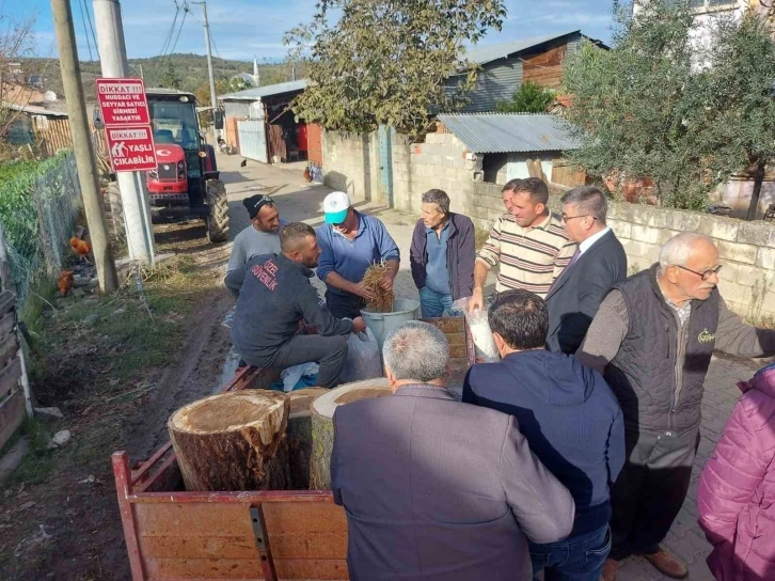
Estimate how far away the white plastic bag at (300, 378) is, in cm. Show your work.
Endpoints: (280, 378), (318, 368)
True size ≈ 30.9 cm
Size in the image = √((318 - 280)² + (378 - 368)²) = 39 px
Focal length ≈ 540 px
Distance from the camera = focal length · true size / size in the image = 540 · 30.9 / 39 = 427.8 cm
